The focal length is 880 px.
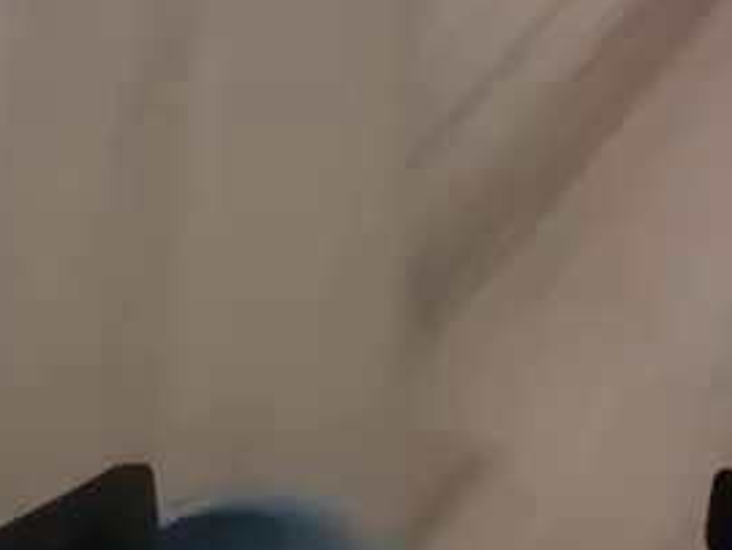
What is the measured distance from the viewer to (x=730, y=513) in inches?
3.90

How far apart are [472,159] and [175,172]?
118mm

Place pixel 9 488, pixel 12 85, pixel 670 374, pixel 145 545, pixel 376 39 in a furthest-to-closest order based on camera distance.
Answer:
1. pixel 670 374
2. pixel 376 39
3. pixel 12 85
4. pixel 9 488
5. pixel 145 545

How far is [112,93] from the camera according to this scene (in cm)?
27.5

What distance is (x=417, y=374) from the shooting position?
0.32 m

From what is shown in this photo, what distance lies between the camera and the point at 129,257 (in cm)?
26.5

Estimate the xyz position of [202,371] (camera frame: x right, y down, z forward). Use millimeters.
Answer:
(-49, 29, 261)

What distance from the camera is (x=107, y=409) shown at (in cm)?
25.4

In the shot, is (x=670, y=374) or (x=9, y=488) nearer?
(x=9, y=488)

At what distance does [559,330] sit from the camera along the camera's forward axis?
329 mm

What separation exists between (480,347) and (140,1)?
163 mm

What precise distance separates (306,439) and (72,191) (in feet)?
0.33

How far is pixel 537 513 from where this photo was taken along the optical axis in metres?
0.31

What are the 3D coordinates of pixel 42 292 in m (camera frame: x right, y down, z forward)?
(-0.095, 0.006, 0.259)

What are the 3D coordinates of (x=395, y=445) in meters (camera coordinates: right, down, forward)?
(0.009, 0.052, 0.265)

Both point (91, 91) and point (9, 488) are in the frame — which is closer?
point (9, 488)

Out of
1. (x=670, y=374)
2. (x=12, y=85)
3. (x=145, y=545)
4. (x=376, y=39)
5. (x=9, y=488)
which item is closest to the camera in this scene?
(x=145, y=545)

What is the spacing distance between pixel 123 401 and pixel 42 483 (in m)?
0.03

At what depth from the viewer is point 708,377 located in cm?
33.5

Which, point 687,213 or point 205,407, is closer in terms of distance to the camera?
point 205,407

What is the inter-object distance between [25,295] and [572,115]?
0.21 m

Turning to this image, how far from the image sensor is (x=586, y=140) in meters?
0.35

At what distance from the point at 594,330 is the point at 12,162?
8.24 inches
